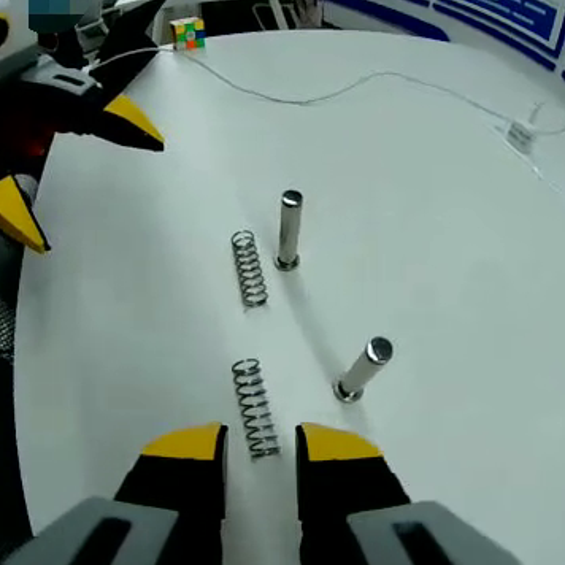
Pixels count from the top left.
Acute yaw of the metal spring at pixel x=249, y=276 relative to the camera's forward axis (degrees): 18
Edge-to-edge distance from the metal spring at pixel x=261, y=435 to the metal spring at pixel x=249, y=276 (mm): 35
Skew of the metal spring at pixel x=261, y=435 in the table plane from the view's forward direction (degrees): 20
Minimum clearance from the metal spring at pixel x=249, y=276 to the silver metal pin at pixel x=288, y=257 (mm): 10
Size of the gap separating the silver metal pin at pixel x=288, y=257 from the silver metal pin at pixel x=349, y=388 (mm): 80
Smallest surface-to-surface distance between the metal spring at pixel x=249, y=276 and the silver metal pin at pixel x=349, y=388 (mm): 65
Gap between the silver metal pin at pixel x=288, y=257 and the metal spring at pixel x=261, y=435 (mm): 63
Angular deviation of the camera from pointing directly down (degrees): 34
